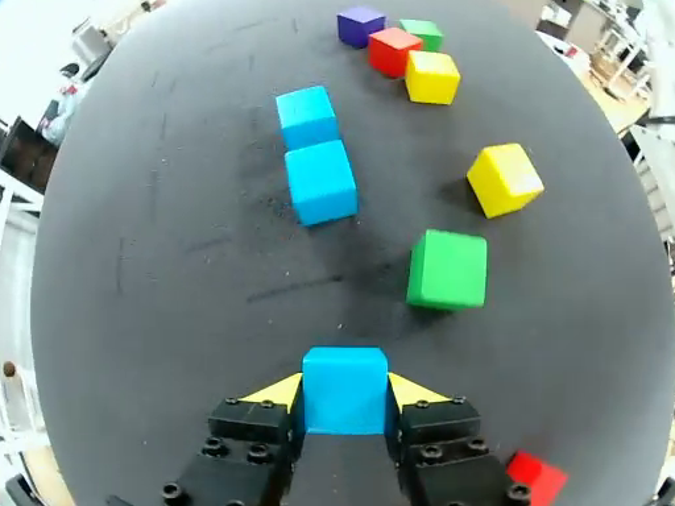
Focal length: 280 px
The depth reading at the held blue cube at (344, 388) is 3.6 inches.
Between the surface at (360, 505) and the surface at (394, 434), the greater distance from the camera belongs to the surface at (360, 505).
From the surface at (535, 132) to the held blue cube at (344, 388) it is 9.1 inches.
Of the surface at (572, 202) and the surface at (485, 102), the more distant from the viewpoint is the surface at (485, 102).
